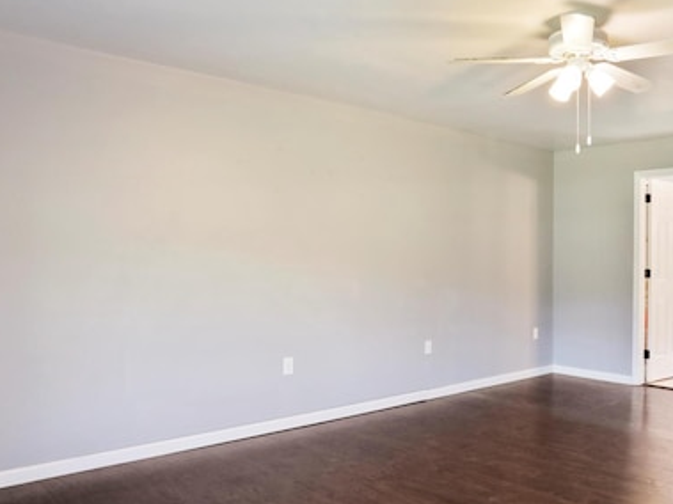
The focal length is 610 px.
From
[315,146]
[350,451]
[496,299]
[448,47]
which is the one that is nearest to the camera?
[448,47]

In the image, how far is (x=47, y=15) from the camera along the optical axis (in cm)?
320

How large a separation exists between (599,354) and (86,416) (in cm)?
483

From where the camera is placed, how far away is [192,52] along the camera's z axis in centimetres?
366

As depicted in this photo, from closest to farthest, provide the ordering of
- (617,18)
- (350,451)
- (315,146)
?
(617,18)
(350,451)
(315,146)

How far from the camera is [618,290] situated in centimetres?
597

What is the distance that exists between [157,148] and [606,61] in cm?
267

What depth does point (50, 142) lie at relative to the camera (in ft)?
11.9

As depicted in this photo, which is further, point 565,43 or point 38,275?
point 38,275

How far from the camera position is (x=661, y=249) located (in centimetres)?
600

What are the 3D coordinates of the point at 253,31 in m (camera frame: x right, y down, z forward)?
(-0.42, -1.15, 3.27)

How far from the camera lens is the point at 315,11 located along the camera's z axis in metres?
2.97

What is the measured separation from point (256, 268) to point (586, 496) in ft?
8.36

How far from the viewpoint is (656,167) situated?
5690mm

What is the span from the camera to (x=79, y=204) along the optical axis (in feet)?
12.2

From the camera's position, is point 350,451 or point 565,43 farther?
point 350,451

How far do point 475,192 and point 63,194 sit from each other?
3555 mm

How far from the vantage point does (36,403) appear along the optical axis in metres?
3.56

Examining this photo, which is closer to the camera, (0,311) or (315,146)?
(0,311)

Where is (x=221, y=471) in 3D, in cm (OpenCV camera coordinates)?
(-66, 128, 365)

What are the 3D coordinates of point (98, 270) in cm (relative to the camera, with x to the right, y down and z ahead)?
(-137, 11, 377)

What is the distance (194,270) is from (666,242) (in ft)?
15.8

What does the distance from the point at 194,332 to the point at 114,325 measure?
496mm
